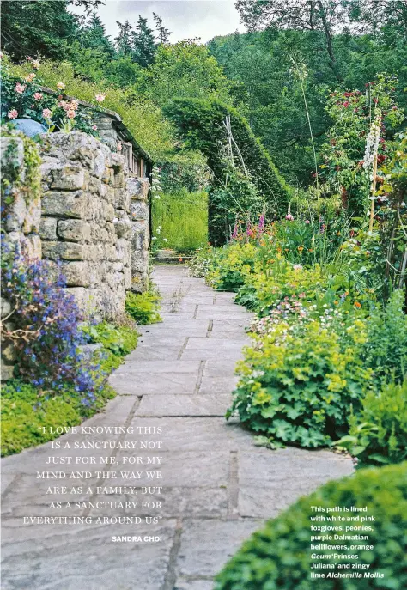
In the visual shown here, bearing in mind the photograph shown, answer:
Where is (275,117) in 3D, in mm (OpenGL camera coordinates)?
(3324, 8240, -28438)

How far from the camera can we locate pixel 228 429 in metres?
3.18

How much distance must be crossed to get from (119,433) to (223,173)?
36.2ft

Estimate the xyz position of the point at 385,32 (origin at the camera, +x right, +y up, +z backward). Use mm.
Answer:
(5731, 8292, -19359)

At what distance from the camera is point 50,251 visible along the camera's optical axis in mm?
4418

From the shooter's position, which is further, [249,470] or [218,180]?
[218,180]

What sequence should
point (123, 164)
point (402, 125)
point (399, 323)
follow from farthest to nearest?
point (402, 125), point (123, 164), point (399, 323)

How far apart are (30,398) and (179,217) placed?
1414 centimetres

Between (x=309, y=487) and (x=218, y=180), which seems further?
(x=218, y=180)

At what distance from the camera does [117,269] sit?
19.0 feet

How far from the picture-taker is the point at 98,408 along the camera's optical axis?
11.4ft

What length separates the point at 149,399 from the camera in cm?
367

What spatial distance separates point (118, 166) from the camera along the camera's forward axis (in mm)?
6012

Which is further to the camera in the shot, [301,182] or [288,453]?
[301,182]

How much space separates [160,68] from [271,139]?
1212 centimetres

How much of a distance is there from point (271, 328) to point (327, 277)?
2.02 m

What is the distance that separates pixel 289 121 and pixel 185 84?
10827mm

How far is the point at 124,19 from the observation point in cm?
3067

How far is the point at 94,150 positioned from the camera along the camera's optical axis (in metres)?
4.88

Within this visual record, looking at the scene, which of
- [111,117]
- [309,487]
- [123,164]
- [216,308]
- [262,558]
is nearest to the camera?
[262,558]

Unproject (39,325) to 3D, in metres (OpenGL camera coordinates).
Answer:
(-0.90, -0.17, -3.39)

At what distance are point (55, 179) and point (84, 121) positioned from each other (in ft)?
22.0

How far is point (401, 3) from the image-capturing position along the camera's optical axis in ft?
61.8
